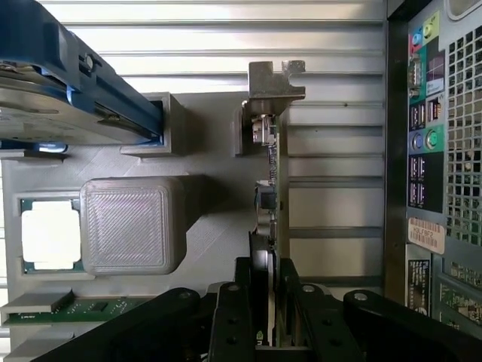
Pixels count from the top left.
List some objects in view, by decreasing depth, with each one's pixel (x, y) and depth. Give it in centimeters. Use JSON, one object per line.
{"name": "green RAM module", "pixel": [92, 309], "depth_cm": 20.9}
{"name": "gray plastic block", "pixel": [130, 225], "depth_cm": 8.2}

